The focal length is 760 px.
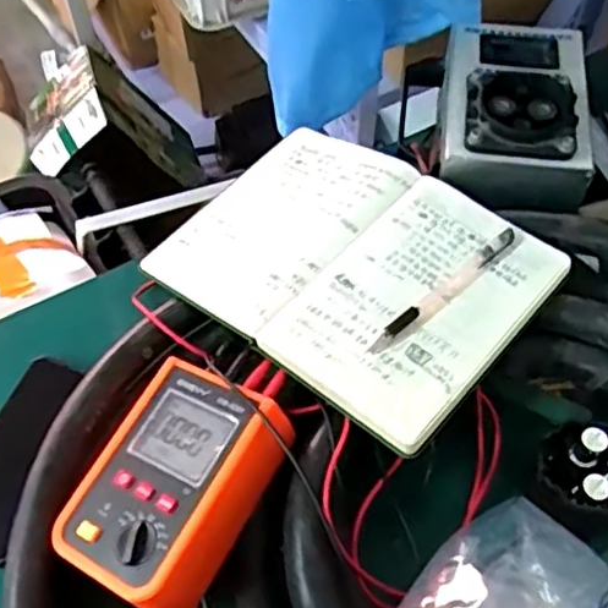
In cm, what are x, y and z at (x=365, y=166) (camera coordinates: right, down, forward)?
(5.3, -11.9, 66.1)

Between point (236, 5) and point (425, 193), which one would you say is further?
point (236, 5)

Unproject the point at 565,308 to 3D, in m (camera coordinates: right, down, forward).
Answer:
(0.200, 0.004, 0.585)

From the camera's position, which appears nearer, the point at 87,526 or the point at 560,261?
the point at 87,526

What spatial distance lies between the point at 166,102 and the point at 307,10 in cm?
133.0

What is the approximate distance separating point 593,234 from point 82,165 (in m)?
0.872

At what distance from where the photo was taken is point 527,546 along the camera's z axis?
483 millimetres

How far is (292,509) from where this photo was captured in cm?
50.7

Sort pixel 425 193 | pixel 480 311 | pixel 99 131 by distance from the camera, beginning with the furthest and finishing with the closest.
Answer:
pixel 99 131 → pixel 425 193 → pixel 480 311

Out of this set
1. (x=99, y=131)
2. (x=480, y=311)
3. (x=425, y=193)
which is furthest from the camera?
(x=99, y=131)

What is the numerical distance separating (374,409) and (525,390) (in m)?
0.139

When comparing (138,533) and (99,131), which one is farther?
(99,131)

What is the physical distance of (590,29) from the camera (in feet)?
3.351

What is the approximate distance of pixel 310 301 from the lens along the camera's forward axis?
57.3 cm

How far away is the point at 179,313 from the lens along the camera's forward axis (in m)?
0.617

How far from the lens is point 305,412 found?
1.821 feet

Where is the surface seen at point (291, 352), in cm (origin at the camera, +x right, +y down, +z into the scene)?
(-0.9, 3.6, 54.9)

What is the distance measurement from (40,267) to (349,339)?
2.032 feet

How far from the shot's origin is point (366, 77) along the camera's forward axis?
75.6cm

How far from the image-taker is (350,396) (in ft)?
1.739

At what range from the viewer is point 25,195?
1171 millimetres

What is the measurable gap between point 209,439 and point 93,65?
0.942 m

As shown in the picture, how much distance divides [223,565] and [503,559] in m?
0.189
